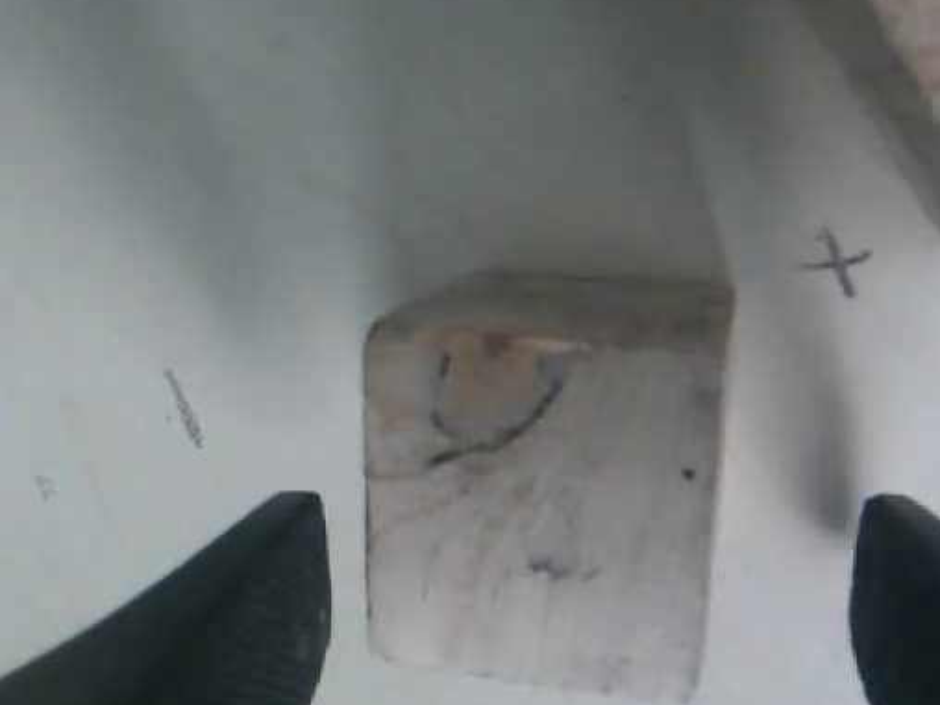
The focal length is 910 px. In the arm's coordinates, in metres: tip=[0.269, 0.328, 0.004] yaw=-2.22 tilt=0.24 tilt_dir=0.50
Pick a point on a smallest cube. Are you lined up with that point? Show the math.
Smallest cube: at (543, 493)
Going straight down, the gripper lands at: (585, 549)
Offset right in the image ≈ 0.000 m
Offset up in the image ≈ 0.017 m
Image right, in the arm's axes = (cos(yaw), sin(yaw)) = (cos(-2.22), sin(-2.22)) = (-0.605, -0.797)
Image up, in the arm's axes = (-sin(yaw), cos(yaw)) = (0.797, -0.605)
Move = offset right × image right + offset up × image up = 0.000 × (-0.605, -0.797) + 0.017 × (0.797, -0.605) = (0.014, -0.010) m
New position = tip + move = (0.269, 0.328) + (0.014, -0.010) = (0.283, 0.318) m
Length of the move = √(0.014² + (-0.010)²) = 0.017 m
Lined up (within 0.02 m)? 0.017 < 0.02, so yes
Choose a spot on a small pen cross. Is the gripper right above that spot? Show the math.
Small pen cross: at (839, 263)
Going straight down, the gripper lands at: (585, 549)
Offset right in the image ≈ 0.030 m
Offset up in the image ≈ 0.037 m
Image right, in the arm's axes = (cos(yaw), sin(yaw)) = (cos(-2.22), sin(-2.22)) = (-0.605, -0.797)
Image up, in the arm's axes = (-sin(yaw), cos(yaw)) = (0.797, -0.605)
Move = offset right × image right + offset up × image up = 0.030 × (-0.605, -0.797) + 0.037 × (0.797, -0.605) = (0.011, -0.046) m
New position = tip + move = (0.269, 0.328) + (0.011, -0.046) = (0.280, 0.282) m
Length of the move = √(0.011² + (-0.046)²) = 0.047 m
Lined up (within 0.02 m)? 0.047 ≥ 0.02, so no
